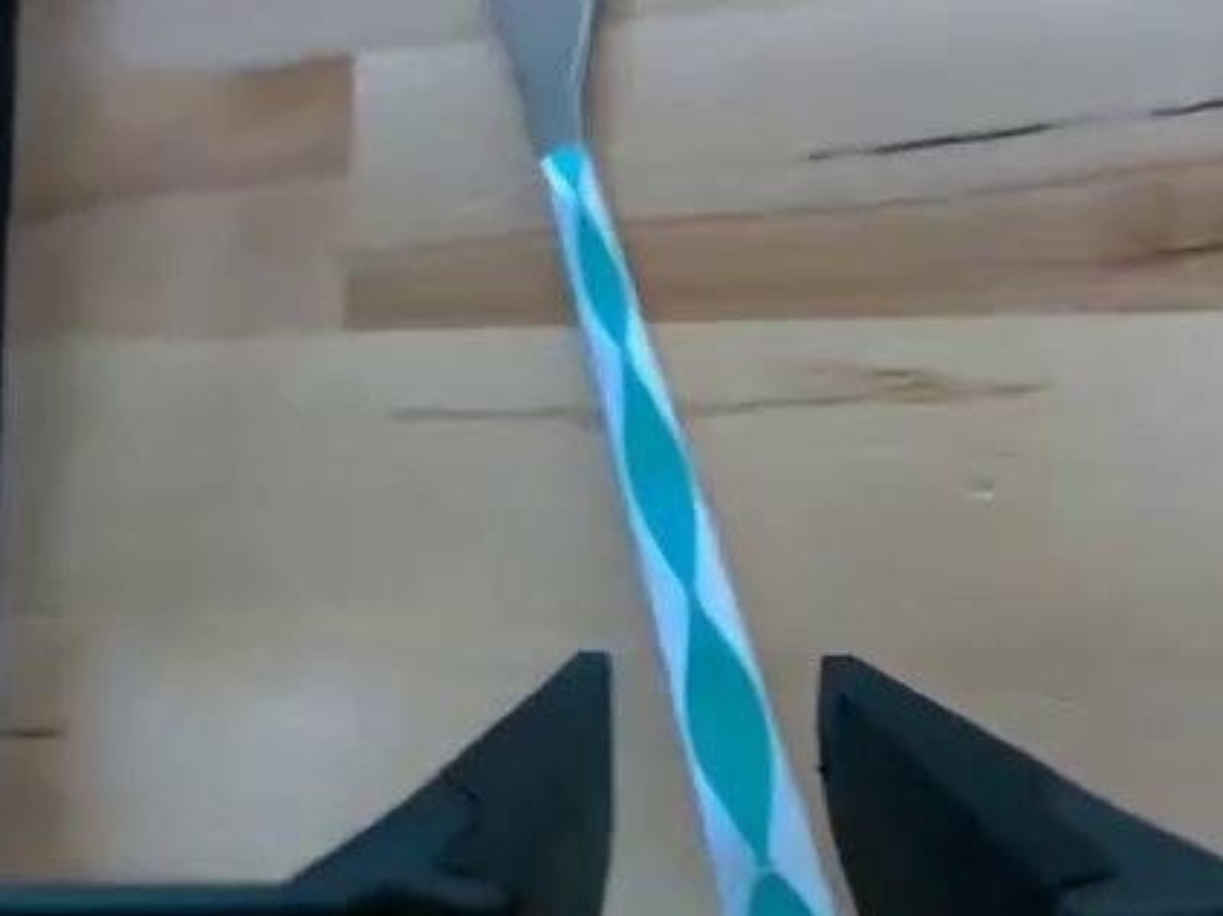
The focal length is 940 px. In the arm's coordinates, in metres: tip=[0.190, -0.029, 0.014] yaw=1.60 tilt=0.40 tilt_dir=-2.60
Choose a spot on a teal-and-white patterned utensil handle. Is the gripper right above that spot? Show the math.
Teal-and-white patterned utensil handle: pixel (669, 579)
Going straight down, the gripper lands at: (731, 675)
Offset right in the picture ~ -0.009 m
Offset up in the picture ~ 0.012 m
Picture right, in the arm's axes = (cos(yaw), sin(yaw)) = (cos(1.60), sin(1.60)) = (-0.029, 1.000)
Picture up, in the arm's axes = (-sin(yaw), cos(yaw)) = (-1.000, -0.029)
Move = offset right * picture right + offset up * picture up = -0.009 * (-0.029, 1.000) + 0.012 * (-1.000, -0.029) = (-0.012, -0.009) m
Goal = tip + move = (0.190, -0.029) + (-0.012, -0.009) = (0.178, -0.038) m
Distance to move = sqrt((-0.012)**2 + (-0.009)**2) = 0.015 m
Lined up (within 0.02 m)? 0.015 < 0.02, so yes
